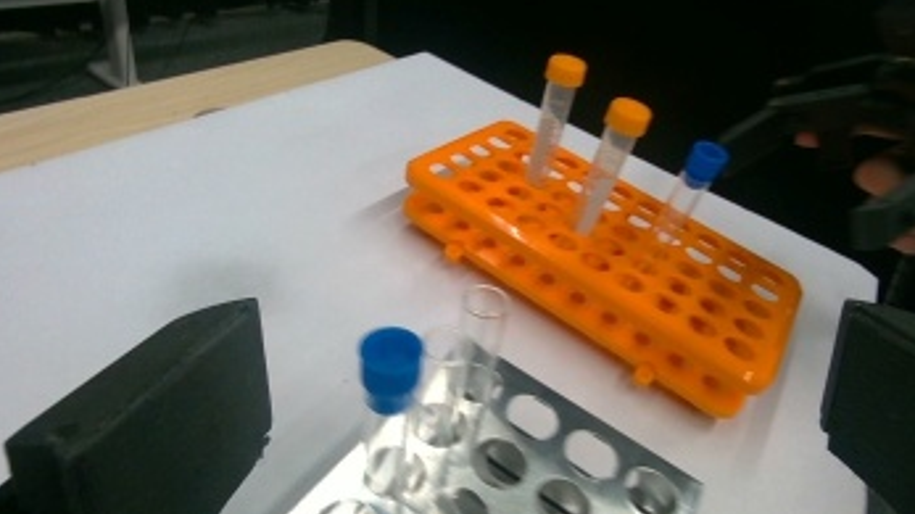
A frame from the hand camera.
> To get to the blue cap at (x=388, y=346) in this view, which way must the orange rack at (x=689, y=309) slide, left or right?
left
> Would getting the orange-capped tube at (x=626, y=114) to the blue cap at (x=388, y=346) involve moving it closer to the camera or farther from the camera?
closer
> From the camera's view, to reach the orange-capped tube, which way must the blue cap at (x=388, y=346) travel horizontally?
right
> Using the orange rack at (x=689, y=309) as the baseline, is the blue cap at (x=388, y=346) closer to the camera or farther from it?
closer
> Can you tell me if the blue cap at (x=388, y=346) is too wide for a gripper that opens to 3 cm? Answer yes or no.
No.
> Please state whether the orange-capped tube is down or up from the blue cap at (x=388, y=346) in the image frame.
up
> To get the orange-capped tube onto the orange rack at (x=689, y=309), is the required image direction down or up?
down
